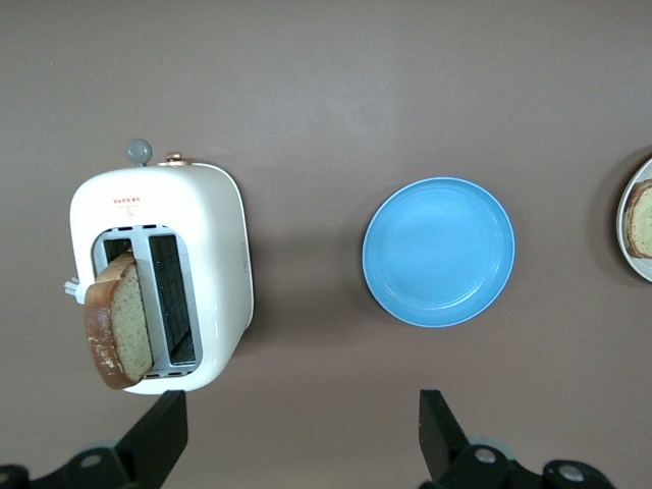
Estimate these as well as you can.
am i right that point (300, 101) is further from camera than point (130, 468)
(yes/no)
Yes.
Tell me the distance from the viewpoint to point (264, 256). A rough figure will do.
0.53 meters.
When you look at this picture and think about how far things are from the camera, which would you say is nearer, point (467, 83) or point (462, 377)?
Point (467, 83).
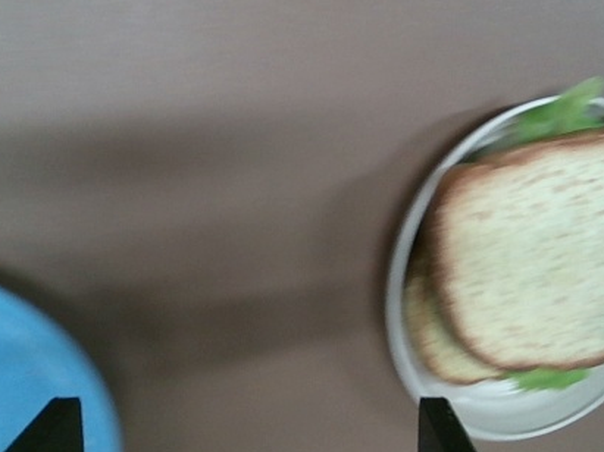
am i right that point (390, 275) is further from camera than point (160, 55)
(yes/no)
Yes.
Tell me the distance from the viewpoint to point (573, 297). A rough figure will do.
0.27 meters.
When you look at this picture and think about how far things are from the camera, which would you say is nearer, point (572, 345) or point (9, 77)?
Point (9, 77).
